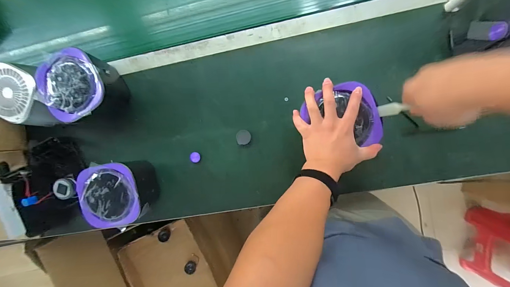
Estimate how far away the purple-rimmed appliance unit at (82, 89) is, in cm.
52.2
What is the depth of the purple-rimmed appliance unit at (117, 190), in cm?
52.9
